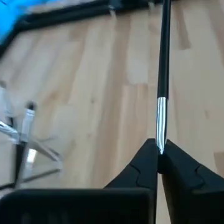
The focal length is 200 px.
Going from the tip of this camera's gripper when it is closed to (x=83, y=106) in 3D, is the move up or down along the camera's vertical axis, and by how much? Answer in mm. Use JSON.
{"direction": "up", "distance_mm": 30}

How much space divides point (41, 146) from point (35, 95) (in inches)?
7.08

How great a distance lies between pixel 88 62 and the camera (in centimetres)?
46.9

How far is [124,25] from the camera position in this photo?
1.724 ft

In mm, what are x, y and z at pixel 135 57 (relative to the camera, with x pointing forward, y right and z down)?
(429, 51, -118)

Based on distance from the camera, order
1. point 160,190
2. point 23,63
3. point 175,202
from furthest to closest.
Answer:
1. point 23,63
2. point 160,190
3. point 175,202

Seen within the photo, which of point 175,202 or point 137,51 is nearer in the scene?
point 175,202

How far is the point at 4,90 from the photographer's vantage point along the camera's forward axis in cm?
50.1

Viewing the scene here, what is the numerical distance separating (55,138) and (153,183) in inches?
12.47

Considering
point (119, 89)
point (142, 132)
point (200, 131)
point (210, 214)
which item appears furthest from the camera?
point (119, 89)

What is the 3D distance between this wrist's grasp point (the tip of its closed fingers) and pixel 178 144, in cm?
18.3

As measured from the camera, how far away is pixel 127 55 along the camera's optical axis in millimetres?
440

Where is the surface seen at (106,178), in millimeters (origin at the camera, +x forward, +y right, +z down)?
(281, -7, 92)

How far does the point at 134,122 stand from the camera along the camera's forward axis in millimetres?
323

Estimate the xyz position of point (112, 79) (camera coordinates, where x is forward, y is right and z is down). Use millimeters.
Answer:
(406, 3, -64)

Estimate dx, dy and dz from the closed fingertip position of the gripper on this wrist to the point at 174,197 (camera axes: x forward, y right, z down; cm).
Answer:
(-3.2, -0.2, 1.3)

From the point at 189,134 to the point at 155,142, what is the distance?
202 mm

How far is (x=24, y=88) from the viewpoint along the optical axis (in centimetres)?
48.5

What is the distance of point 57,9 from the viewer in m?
0.688

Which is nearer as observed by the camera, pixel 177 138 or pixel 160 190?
pixel 160 190

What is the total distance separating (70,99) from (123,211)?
0.384 metres

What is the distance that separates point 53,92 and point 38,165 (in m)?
0.165

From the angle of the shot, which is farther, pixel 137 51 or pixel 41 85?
pixel 41 85

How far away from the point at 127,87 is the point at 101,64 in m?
0.103

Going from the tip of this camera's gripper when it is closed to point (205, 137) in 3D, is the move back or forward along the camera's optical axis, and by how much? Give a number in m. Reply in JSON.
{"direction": "forward", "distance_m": 0.160}

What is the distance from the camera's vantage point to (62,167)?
12.48 inches

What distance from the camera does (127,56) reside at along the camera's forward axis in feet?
1.437
